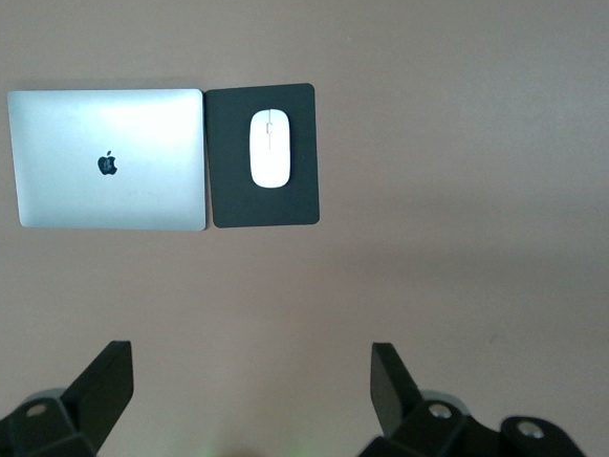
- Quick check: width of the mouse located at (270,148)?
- 6 cm.
